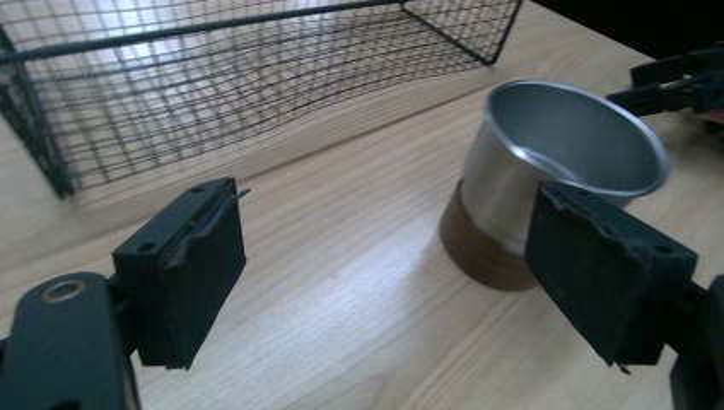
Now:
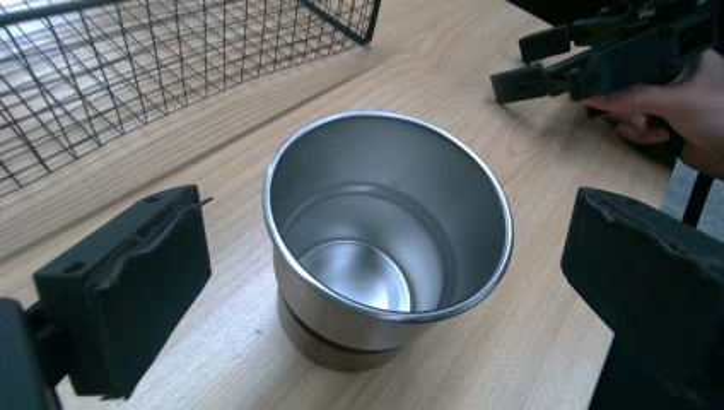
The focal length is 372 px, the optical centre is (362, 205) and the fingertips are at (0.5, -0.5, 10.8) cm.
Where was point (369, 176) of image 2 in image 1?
[527, 140]
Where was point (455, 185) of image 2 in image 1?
[605, 141]
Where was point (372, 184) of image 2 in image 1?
[528, 146]
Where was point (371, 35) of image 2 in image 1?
[497, 57]
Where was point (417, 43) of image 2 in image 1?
[534, 68]
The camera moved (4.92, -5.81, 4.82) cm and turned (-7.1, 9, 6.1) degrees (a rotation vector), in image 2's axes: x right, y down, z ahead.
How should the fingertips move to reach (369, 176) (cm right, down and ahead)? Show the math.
Same point in image 1: (527, 140)
Lens distortion: small
Without the rotation = (527, 140) rotated by (7.1, -9, -6.1) degrees = (455, 82)
Disparity in y = 82 - 176 = -94 px
Pixels from centre = 82 - 205 = -123 px
Depth = (focal length * move down - pixels from centre * move ahead) / disparity = (372 * (-5.81) - (-123) * 4.82) / (-94) = (-2161.32 - (-592.86)) / (-94) = -1568.46 / (-94) = 16.7 cm
Right of the camera = (x - centre x) * depth / focal length = (369 - 362) * 16.7 / 372 = 0.3 cm
Down from the camera = (y - centre y) * depth / focal length = (176 - 205) * 16.7 / 372 = -1.3 cm
Offset = (right, down, depth) - fingertips = (0.3, -1.3, 16.7) - (0.5, -0.5, 10.8) = (-0.2, -0.8, 5.9) cm
Between the fingers? no
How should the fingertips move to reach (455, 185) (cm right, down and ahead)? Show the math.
Same point in image 1: (605, 141)
Lens distortion: small
Without the rotation = (605, 141) rotated by (7.1, -9, -6.1) degrees = (525, 78)
Disparity in y = 78 - 185 = -107 px
Pixels from centre = 78 - 205 = -127 px
Depth = (focal length * move down - pixels from centre * move ahead) / disparity = (372 * (-5.81) - (-127) * 4.82) / (-107) = (-2161.32 - (-612.14)) / (-107) = -1549.18 / (-107) = 14.5 cm
Right of the camera = (x - centre x) * depth / focal length = (455 - 362) * 14.5 / 372 = 3.6 cm
Down from the camera = (y - centre y) * depth / focal length = (185 - 205) * 14.5 / 372 = -0.8 cm
Offset = (right, down, depth) - fingertips = (3.6, -0.8, 14.5) - (0.5, -0.5, 10.8) = (3.1, -0.3, 3.7) cm
Between the fingers? no
